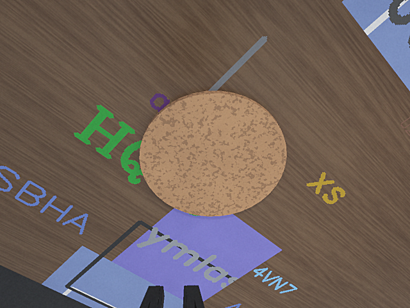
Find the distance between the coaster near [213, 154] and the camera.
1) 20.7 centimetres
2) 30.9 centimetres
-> 1)
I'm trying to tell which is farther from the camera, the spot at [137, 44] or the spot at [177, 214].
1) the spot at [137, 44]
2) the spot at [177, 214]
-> 2)
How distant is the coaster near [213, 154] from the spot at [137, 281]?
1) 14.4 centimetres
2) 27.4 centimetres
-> 1)
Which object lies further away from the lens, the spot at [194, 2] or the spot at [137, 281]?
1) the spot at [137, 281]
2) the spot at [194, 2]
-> 1)
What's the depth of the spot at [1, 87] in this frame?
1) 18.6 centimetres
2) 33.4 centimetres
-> 1)
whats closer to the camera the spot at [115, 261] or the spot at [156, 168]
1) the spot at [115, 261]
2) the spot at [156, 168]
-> 2)
